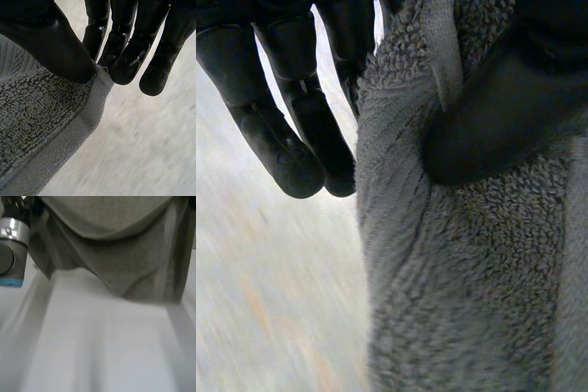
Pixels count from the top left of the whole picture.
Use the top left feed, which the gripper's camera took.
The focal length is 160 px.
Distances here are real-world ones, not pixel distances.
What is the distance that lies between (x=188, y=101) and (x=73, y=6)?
2.272ft

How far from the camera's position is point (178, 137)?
559 millimetres

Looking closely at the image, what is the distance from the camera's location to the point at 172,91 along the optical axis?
2.095 feet

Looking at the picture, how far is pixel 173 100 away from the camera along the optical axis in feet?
2.044

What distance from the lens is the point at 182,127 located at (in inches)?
22.71

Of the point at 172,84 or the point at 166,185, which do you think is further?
the point at 172,84

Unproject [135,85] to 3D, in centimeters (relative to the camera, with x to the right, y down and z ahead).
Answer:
(14.7, -4.7, 63.0)

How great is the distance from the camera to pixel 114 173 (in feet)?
1.594

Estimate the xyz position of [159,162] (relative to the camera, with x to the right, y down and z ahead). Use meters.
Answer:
(0.198, 0.209, 0.515)

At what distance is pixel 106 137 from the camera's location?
530 millimetres

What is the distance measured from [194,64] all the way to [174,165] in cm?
46.4

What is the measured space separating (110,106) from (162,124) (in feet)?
0.648

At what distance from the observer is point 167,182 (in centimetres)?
49.3

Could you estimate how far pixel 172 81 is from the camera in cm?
66.1

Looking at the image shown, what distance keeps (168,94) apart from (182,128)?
0.139 m

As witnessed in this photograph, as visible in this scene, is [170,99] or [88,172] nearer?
[88,172]

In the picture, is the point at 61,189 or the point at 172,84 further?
the point at 172,84

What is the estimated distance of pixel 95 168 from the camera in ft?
1.590

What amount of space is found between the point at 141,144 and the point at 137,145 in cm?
1.4

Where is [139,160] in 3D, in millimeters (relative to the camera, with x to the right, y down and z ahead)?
(132, 200, 510)

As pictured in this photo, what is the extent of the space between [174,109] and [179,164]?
19.8cm
